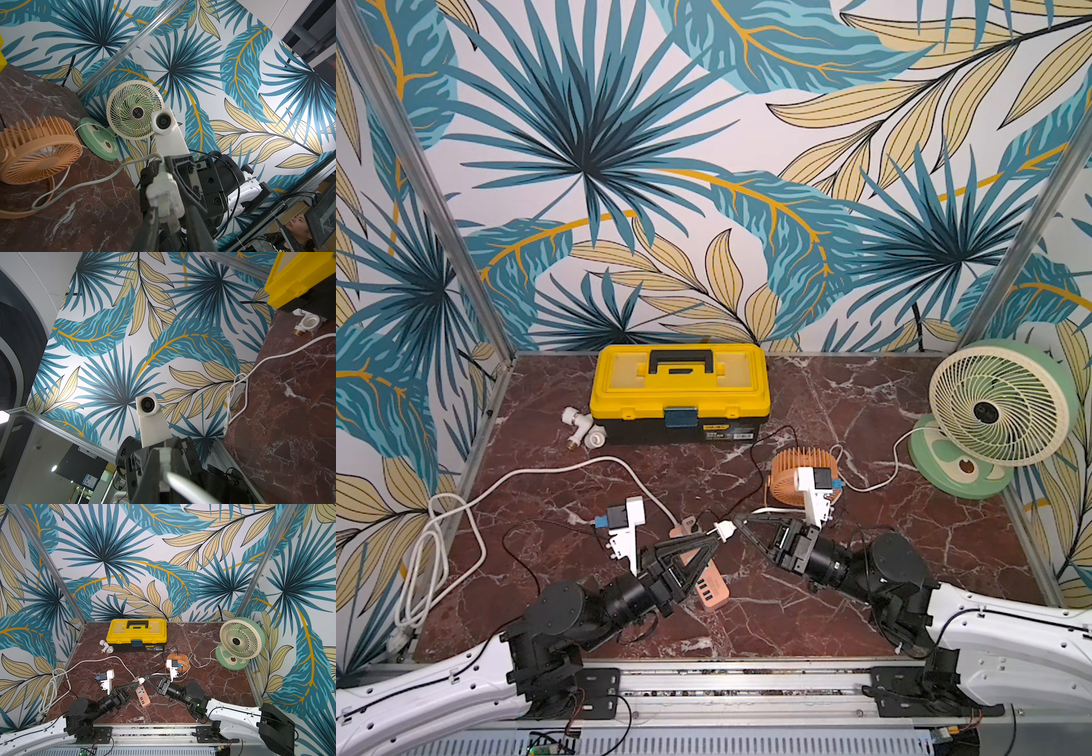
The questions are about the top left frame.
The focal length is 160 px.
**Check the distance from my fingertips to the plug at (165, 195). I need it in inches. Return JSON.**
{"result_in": 0.4}

